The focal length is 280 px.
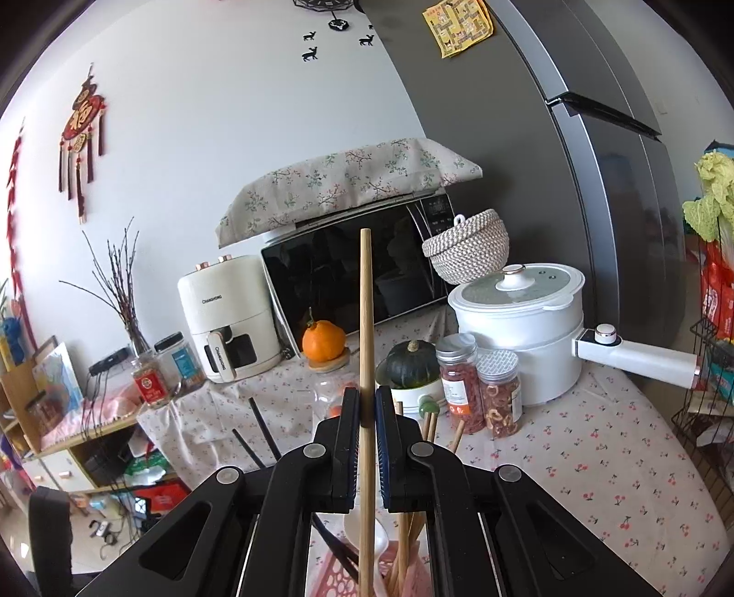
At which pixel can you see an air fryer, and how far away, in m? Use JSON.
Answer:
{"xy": [227, 316], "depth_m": 0.602}

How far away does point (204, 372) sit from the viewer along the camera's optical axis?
664 millimetres

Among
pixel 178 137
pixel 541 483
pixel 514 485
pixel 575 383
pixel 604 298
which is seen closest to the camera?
pixel 514 485

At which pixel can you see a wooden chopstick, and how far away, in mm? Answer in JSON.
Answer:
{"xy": [365, 321], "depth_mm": 139}

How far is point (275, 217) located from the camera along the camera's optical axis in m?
0.497

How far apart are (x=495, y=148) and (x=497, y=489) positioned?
2.551ft

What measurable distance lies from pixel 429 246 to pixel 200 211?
747 mm

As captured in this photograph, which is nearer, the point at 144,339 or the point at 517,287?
the point at 517,287

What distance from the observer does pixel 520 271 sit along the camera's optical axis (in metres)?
0.393

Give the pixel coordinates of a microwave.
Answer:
(353, 275)

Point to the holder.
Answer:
(339, 576)

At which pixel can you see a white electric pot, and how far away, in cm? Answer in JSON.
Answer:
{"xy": [518, 331], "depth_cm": 33.8}

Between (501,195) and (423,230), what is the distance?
0.924ft

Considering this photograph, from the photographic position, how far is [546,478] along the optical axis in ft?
0.850

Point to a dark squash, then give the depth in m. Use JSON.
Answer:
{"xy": [410, 367], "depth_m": 0.462}

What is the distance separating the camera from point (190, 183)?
0.720 m

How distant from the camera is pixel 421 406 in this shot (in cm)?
39.4

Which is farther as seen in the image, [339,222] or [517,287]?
[339,222]

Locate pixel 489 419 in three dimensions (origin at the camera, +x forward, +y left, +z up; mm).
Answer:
(363, -172, -138)

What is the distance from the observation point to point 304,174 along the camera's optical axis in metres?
0.511

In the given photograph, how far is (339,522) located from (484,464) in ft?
0.678

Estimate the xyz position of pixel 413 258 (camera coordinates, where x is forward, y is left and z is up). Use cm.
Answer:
(62.9, -9.9, 14.7)

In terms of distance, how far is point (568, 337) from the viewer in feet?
1.078
